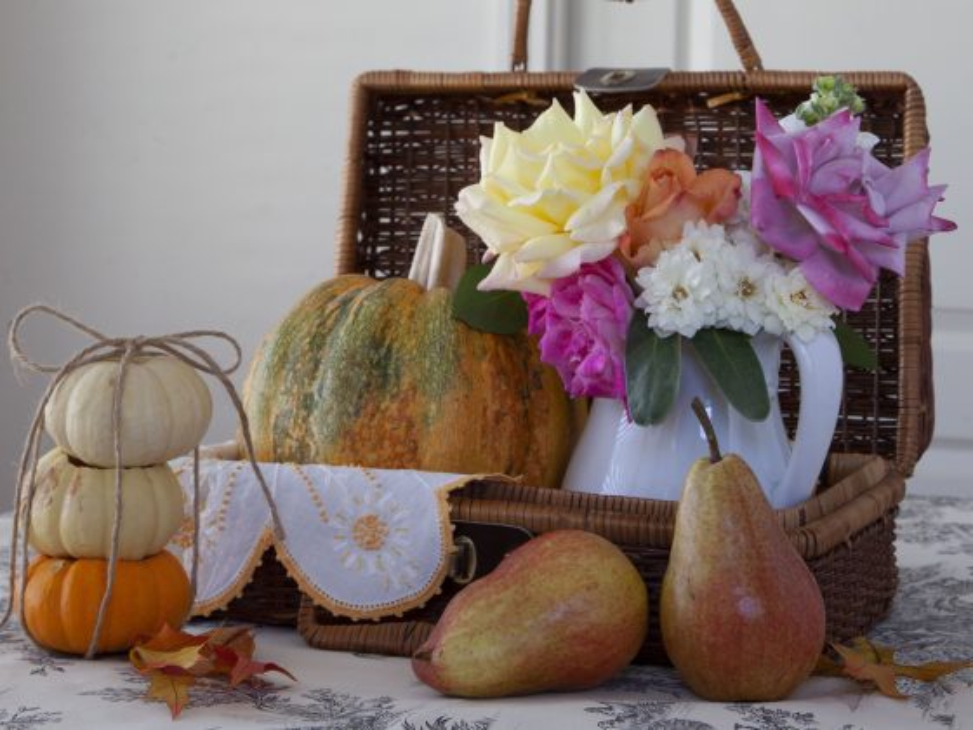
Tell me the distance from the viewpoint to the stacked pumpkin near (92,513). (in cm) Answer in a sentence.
The stacked pumpkin near (92,513) sits 99.0cm from the camera.
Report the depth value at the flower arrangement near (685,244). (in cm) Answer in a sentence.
Looking through the camera, the flower arrangement near (685,244) is about 102.6cm away.
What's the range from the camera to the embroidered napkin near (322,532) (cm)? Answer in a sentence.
The photo places the embroidered napkin near (322,532) at a depth of 105.7cm.
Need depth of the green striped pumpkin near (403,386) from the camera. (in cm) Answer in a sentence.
Relative to the camera, the green striped pumpkin near (403,386) sits at a depth of 113.2cm.
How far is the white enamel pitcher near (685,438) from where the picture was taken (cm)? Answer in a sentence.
The distance between the lens and the white enamel pitcher near (685,438) is 105.2cm.
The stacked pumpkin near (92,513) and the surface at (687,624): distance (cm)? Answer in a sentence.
The real-world distance between the stacked pumpkin near (92,513) and the surface at (687,624) is approximately 27.2cm.
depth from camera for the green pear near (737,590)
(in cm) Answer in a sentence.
Measured from the camera, the green pear near (737,590) is 92.4cm away.
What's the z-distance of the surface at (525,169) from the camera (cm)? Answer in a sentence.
The camera sees the surface at (525,169) at a depth of 105.1cm.
